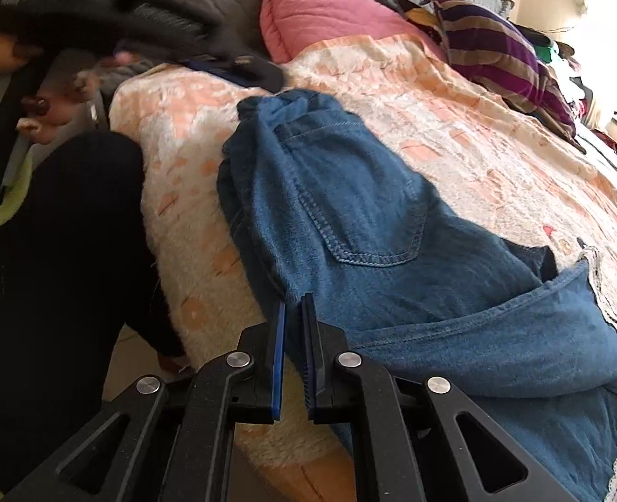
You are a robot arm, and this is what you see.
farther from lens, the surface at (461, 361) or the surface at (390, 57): The surface at (390, 57).
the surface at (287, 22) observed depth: 43.5 centimetres.
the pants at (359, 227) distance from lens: 17.1 centimetres.
